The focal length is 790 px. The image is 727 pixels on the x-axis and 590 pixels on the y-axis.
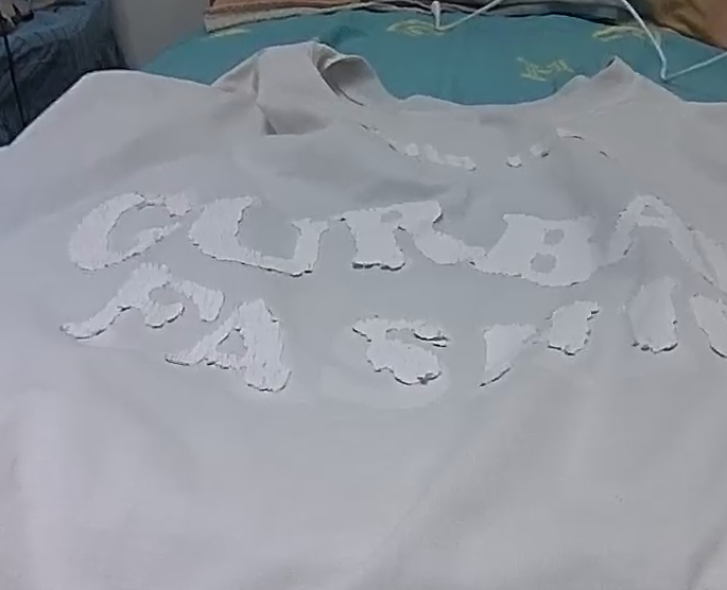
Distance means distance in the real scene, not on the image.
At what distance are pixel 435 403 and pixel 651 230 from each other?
0.111 m

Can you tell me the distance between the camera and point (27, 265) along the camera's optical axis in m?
0.291

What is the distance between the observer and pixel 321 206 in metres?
0.326

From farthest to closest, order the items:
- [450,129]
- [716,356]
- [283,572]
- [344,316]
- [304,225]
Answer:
[450,129] → [304,225] → [344,316] → [716,356] → [283,572]

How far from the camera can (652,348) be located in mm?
226

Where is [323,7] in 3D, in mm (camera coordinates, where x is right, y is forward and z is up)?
(-45, 810, 309)

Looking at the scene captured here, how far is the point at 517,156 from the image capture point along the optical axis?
1.258 ft

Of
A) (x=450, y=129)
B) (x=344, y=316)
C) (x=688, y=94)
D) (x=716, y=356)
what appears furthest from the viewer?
(x=688, y=94)

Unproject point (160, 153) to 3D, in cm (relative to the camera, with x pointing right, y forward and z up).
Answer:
(-9.9, 37.8, 7.2)

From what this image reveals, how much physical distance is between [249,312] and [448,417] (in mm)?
80

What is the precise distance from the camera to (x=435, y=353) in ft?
0.785

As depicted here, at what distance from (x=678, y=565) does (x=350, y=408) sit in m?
0.098

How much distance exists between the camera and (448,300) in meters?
0.266

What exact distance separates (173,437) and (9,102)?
30.79 inches

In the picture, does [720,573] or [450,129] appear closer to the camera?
[720,573]

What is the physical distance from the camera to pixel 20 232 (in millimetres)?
317

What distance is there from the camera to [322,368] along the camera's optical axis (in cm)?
23.4

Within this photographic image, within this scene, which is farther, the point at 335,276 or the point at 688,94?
the point at 688,94

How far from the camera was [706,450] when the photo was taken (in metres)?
0.187

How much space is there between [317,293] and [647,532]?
14.1 centimetres

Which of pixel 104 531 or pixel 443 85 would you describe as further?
pixel 443 85

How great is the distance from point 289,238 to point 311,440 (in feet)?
0.389

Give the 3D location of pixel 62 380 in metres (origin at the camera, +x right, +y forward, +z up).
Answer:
(-0.083, 0.206, -0.021)
